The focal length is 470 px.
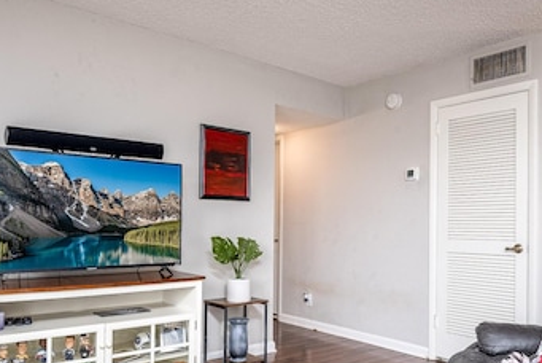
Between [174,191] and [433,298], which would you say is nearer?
[174,191]

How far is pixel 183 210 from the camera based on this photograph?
361 cm

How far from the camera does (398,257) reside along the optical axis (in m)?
4.23

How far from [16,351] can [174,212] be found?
1280 millimetres

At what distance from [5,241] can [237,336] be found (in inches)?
68.3

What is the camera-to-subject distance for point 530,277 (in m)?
3.31

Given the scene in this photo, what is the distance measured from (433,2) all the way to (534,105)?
43.3 inches

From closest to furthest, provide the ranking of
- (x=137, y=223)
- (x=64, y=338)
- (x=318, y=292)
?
(x=64, y=338) → (x=137, y=223) → (x=318, y=292)

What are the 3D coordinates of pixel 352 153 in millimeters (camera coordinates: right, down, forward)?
(817, -260, 4787)

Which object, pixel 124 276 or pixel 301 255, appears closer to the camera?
pixel 124 276

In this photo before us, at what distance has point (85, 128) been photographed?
3.21 m

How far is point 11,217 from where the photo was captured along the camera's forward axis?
2597mm

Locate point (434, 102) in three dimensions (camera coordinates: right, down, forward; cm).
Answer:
(138, -64, 406)

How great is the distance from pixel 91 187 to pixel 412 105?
9.21ft

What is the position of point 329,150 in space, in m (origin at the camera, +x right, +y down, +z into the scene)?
(0.62, -0.31, 5.04)

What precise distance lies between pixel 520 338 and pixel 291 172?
348 centimetres

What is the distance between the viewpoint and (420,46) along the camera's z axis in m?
3.81

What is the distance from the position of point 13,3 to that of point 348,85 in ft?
9.70

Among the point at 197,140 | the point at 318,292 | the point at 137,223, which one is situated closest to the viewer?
the point at 137,223

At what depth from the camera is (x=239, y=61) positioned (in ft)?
13.4

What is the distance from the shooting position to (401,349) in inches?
161

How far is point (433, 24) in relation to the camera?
3410 mm
